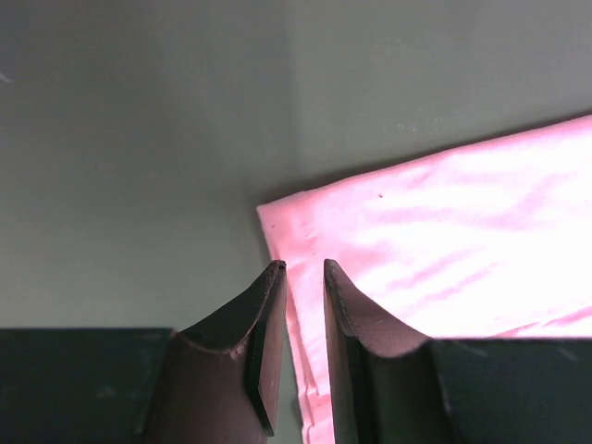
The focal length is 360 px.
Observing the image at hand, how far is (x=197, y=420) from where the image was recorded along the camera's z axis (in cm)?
4.2

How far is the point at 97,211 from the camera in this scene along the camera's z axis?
0.159 m

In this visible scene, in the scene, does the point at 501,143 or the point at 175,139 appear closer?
the point at 175,139

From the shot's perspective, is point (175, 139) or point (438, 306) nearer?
point (175, 139)

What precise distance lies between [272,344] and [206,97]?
0.101 meters

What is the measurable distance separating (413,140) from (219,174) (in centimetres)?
9.1

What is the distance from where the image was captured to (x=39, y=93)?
0.132m

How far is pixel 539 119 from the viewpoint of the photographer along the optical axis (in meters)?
0.178

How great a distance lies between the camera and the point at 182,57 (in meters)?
0.135

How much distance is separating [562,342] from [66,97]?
162mm

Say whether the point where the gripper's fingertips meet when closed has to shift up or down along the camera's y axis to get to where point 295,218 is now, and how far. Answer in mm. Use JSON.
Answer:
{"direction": "up", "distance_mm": 21}

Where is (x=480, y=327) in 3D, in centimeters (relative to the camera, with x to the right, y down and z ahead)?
(12.3, 7.2, 24.5)

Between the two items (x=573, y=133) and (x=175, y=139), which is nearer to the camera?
(x=175, y=139)

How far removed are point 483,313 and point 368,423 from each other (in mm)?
214

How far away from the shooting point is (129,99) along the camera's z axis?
0.138 meters

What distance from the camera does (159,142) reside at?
149 mm

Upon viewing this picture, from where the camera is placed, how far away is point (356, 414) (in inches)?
2.43

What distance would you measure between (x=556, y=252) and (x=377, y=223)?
127 mm

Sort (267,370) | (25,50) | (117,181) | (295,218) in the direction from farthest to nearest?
1. (295,218)
2. (117,181)
3. (25,50)
4. (267,370)

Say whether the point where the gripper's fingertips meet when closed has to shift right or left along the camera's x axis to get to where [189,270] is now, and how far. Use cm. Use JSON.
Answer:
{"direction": "left", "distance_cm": 5.8}

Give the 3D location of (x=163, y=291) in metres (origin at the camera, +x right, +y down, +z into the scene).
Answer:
(-0.071, 0.036, 0.186)

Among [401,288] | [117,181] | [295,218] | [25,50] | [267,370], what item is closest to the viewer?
[267,370]

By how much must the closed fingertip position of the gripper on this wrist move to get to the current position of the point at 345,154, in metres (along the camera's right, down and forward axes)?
(0.020, -0.051, 0.018)

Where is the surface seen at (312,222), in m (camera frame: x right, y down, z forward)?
(0.006, 0.000, 0.181)

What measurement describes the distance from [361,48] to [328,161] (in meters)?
0.049

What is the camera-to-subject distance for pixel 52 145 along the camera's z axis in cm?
14.2

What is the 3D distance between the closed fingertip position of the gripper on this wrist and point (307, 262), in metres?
0.043
